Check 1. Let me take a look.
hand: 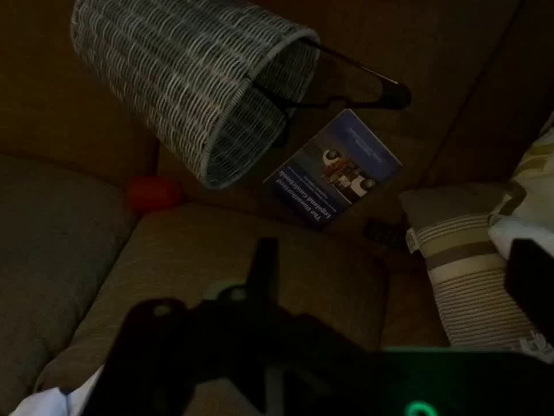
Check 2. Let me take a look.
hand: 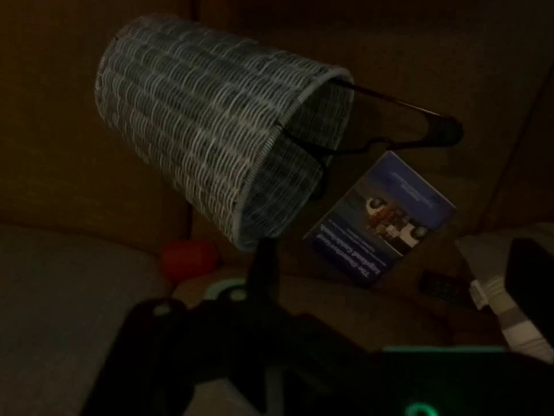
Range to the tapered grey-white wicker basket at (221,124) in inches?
19.7 inches

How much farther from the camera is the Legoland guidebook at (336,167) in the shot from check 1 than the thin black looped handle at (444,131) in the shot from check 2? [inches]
8.6 inches

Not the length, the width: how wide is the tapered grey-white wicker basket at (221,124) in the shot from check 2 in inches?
9.2 inches

